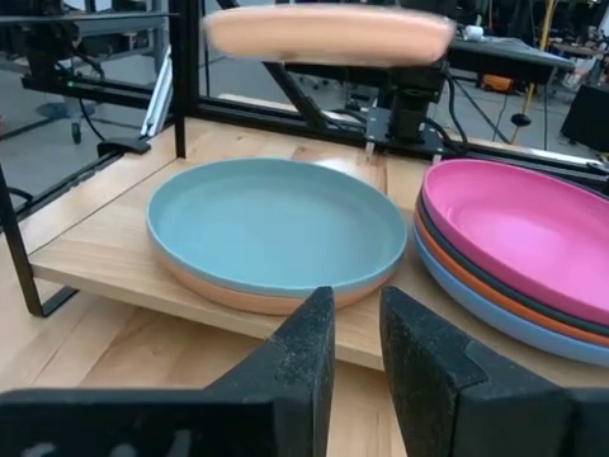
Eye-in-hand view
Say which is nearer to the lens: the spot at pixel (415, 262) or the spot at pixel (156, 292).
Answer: The spot at pixel (156, 292)
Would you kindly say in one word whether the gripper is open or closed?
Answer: Open
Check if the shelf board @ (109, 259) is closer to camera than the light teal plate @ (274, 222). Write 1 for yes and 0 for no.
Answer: 1
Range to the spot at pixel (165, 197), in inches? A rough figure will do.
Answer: 12 inches
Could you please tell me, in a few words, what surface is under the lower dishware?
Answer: A light wooden shelf
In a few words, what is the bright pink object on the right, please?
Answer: A pink plate
